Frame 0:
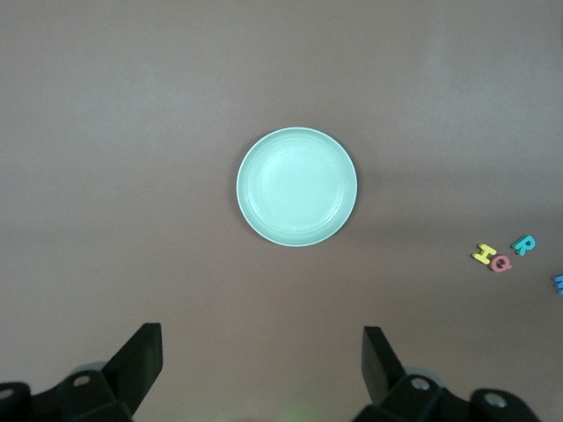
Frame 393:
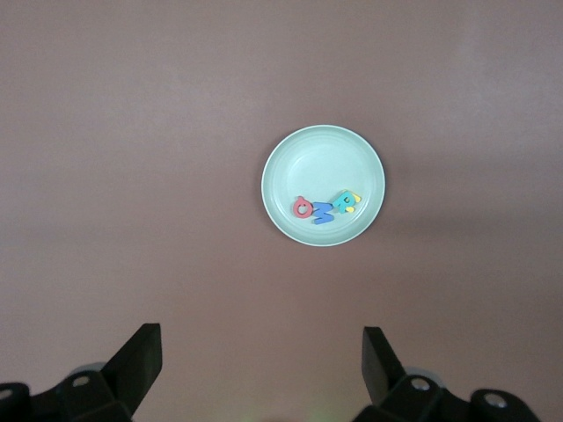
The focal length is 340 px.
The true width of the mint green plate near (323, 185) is 20.0 centimeters.
